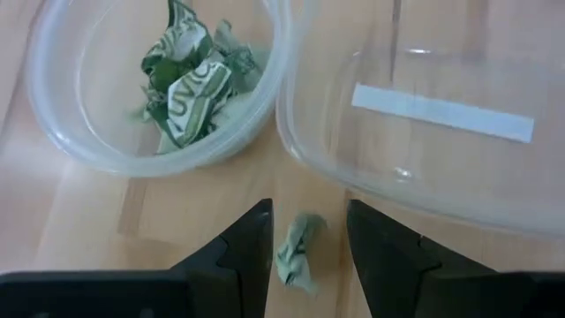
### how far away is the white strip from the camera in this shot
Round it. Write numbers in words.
Seventeen centimetres.

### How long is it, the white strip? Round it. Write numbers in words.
Ten centimetres.

